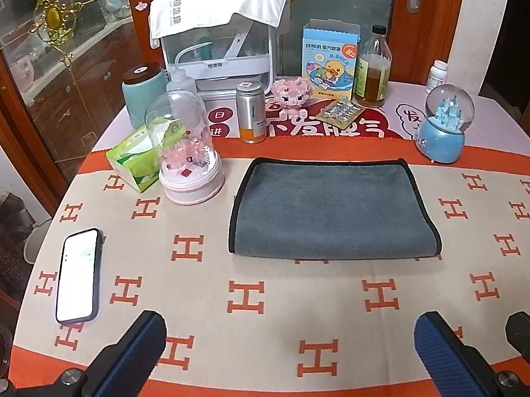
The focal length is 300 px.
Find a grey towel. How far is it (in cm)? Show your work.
Location: (333, 212)
Endpoints: (232, 209), (427, 211)
Size in pixels = sqrt((427 - 232)**2 + (211 - 209)**2) = 195 px
True size ~ 29.6 cm
Depth = focal length * true size / size in pixels = 300 * 29.6 / 195 = 45.5 cm
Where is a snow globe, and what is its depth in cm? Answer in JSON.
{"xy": [444, 128], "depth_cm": 47.6}
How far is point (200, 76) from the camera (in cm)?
58.0
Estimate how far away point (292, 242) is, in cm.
38.6
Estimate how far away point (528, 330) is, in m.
0.106
